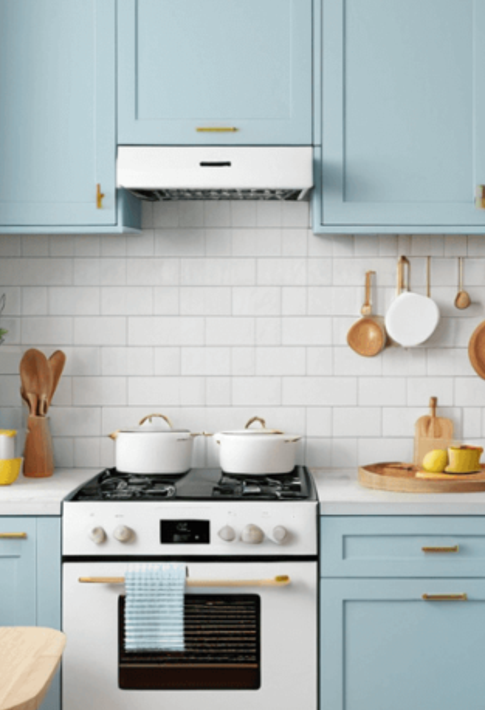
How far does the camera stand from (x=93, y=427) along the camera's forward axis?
3.69m

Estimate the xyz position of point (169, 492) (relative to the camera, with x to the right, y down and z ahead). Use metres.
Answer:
(-0.19, 0.35, 3.15)

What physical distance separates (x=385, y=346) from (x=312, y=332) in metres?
0.22

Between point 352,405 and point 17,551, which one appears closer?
point 17,551

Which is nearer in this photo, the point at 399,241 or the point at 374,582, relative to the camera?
the point at 374,582

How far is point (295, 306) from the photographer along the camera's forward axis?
3656 millimetres

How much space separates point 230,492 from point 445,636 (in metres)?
0.66

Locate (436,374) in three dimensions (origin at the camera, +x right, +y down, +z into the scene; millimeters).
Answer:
(588, 58, 3633)

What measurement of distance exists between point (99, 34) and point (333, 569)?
62.6 inches

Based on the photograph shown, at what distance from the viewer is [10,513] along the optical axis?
3.09 m

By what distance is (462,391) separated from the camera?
11.9ft

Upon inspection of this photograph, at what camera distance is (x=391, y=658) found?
3059 millimetres

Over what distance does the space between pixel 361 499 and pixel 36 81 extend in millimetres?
1465

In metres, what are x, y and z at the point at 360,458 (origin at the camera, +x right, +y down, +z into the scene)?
(0.36, 0.31, 3.65)

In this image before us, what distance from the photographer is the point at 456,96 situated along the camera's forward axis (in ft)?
10.8

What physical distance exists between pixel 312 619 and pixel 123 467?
71 centimetres

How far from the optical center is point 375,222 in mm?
3336

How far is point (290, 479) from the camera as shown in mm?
3334

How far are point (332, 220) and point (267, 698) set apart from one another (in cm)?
128

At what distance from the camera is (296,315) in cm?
366
